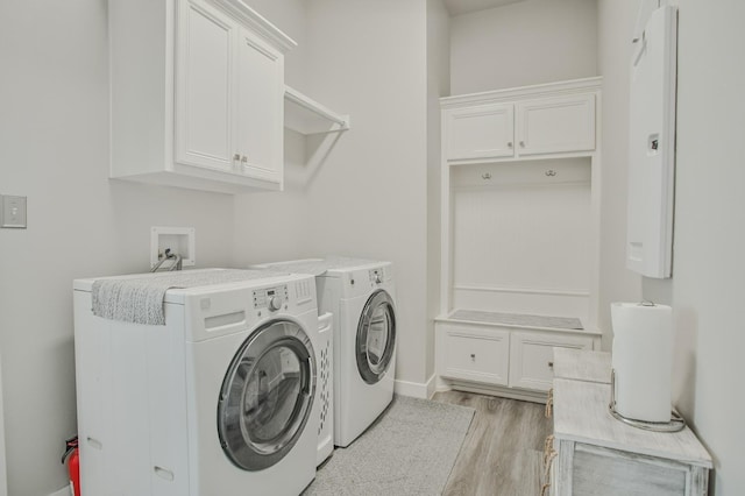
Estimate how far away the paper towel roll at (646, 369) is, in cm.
109.1
